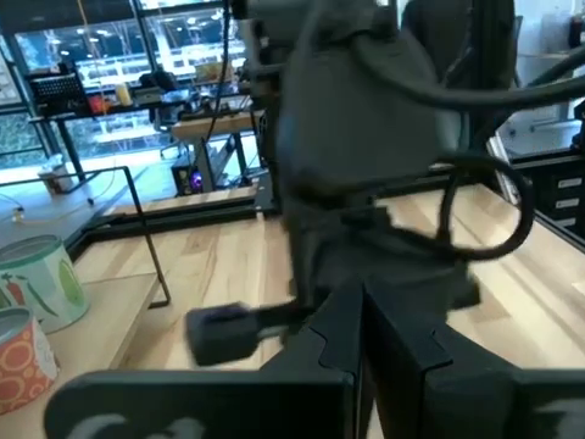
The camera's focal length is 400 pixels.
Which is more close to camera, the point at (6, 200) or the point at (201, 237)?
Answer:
The point at (201, 237)
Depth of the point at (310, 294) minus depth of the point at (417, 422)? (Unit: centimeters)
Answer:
15.5 cm
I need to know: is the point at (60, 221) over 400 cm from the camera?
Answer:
No
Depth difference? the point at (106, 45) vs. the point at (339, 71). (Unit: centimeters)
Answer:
333.8 cm
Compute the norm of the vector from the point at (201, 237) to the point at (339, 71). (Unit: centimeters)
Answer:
55.5 cm
